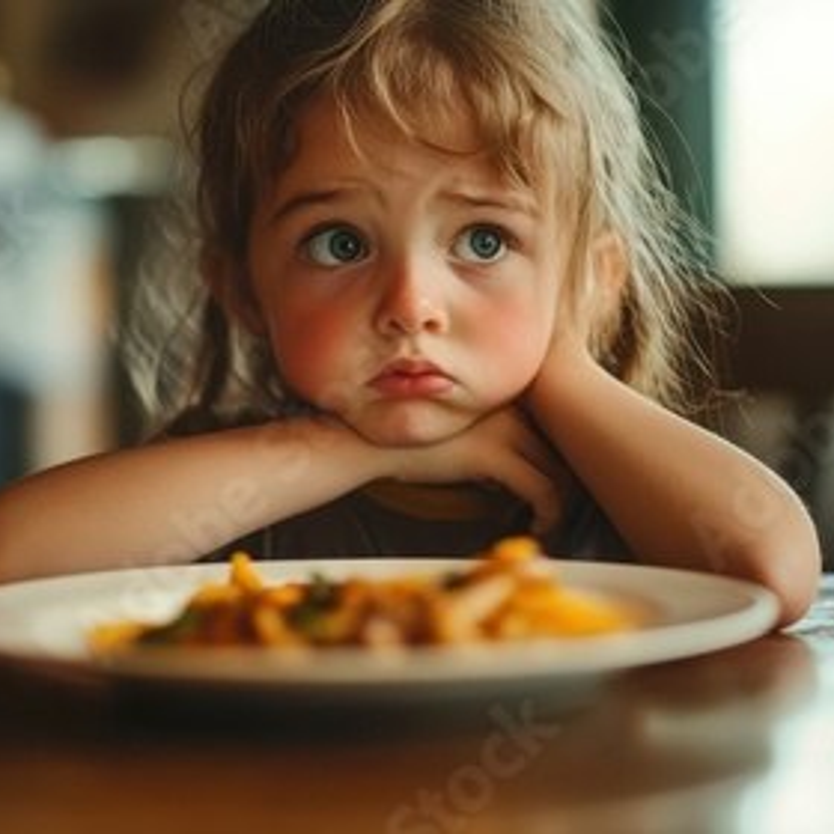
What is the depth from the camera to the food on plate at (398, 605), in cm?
61.9
